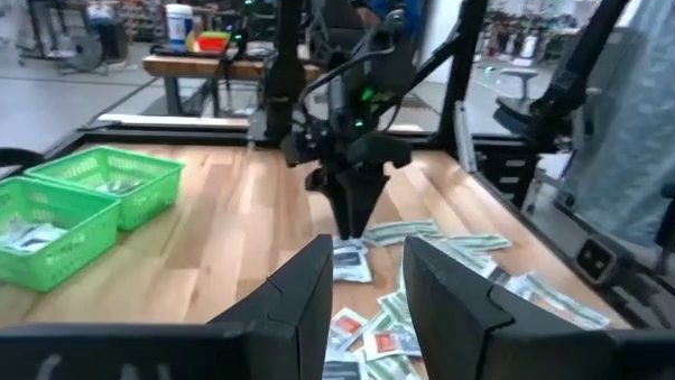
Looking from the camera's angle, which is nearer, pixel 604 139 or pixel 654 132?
pixel 654 132

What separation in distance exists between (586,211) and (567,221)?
0.611ft

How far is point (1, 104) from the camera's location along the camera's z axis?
350.1 centimetres

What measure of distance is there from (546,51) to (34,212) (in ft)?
18.111

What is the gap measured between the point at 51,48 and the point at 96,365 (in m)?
6.334

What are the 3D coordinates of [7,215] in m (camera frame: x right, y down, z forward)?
(-0.390, 0.031, 0.430)

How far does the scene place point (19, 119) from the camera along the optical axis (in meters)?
3.225

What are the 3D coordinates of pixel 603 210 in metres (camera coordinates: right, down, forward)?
(1.889, 0.143, 2.530)

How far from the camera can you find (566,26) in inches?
179.70

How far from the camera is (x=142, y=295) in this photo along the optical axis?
364mm

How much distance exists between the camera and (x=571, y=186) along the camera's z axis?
280.0 centimetres

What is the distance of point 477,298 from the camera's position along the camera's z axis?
68mm

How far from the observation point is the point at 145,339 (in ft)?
0.112

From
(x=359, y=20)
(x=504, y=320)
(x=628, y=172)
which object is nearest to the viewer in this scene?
(x=504, y=320)

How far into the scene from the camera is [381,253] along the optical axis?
0.456 metres

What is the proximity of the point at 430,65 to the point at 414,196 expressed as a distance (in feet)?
0.968

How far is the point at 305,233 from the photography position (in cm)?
48.5

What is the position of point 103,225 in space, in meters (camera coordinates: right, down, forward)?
(-0.257, 0.039, 0.399)

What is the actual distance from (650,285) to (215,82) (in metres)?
1.771

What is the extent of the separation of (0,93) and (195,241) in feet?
15.809

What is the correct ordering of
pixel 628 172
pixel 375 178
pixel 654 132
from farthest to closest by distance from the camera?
pixel 628 172 > pixel 654 132 > pixel 375 178

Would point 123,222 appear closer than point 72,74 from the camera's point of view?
Yes

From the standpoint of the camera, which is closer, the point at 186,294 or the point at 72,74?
the point at 186,294
